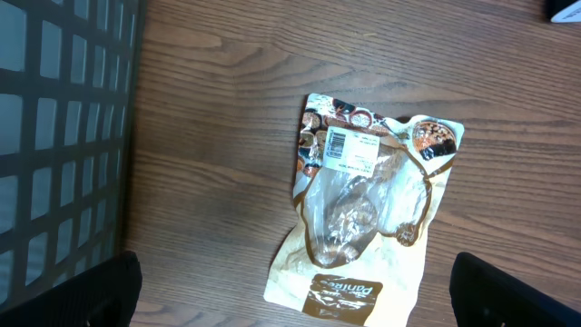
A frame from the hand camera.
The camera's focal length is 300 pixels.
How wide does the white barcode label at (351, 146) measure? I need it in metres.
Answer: 0.05 metres
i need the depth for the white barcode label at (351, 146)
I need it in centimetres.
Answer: 28 centimetres
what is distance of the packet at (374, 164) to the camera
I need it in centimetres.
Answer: 28 centimetres
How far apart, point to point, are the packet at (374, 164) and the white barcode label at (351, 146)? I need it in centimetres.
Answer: 3 centimetres
